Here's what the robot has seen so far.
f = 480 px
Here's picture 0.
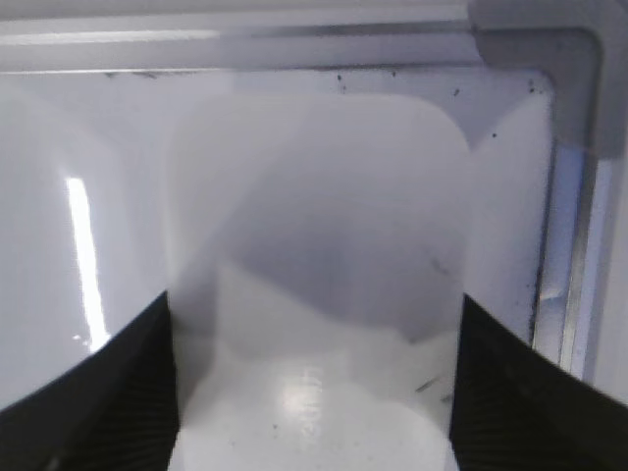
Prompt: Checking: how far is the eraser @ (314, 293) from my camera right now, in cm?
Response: Close to 10.0 cm.

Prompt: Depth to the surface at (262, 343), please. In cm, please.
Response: Its depth is about 10.3 cm.

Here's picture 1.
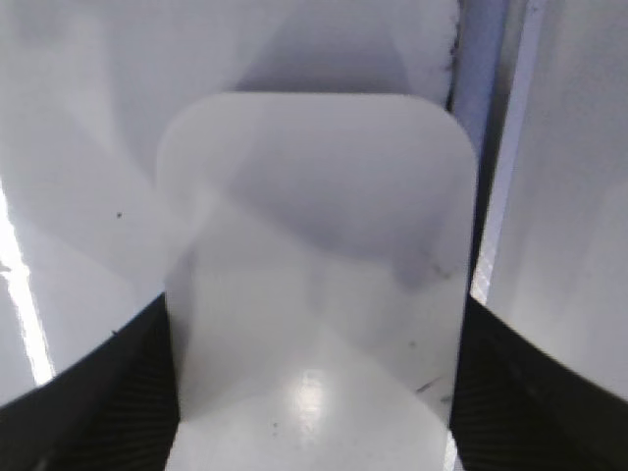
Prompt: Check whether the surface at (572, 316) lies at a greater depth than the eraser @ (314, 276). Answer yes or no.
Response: Yes.

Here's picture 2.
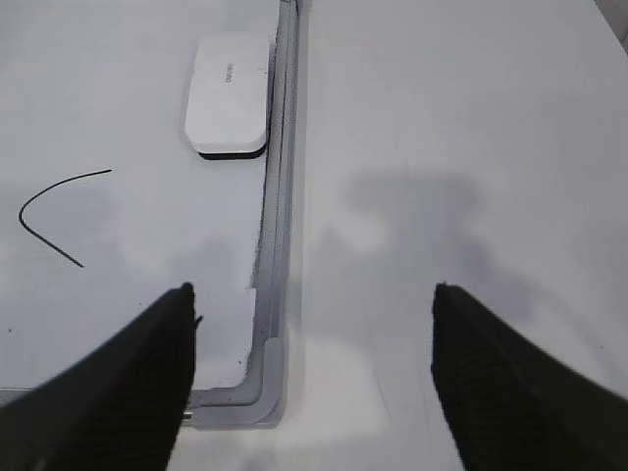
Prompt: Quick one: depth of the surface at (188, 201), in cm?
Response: Maybe 35.6 cm.

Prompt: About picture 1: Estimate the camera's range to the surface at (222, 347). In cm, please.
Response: 9.9 cm.

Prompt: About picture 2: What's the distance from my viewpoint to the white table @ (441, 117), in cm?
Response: Close to 41.3 cm.

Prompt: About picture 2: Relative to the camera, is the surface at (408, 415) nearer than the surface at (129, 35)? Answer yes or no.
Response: Yes.

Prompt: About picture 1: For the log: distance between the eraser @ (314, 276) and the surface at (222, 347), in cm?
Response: They're about 2.5 cm apart.

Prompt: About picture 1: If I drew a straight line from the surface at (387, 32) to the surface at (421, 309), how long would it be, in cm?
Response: Roughly 6.1 cm in a straight line.

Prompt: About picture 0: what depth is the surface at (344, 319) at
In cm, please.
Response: Approximately 10.1 cm.

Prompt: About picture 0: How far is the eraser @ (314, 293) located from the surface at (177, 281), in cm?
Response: Approximately 2.9 cm.

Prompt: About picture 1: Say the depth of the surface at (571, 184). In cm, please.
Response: 13.0 cm.

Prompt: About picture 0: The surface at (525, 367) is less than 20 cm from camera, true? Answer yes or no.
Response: Yes.

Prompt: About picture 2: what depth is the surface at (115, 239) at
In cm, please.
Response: About 33.8 cm.

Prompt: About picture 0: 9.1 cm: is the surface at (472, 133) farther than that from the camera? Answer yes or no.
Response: Yes.

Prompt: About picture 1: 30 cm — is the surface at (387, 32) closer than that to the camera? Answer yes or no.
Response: Yes.

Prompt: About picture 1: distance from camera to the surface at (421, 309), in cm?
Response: It's roughly 9.5 cm from the lens.

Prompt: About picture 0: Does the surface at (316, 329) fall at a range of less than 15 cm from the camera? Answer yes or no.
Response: Yes.

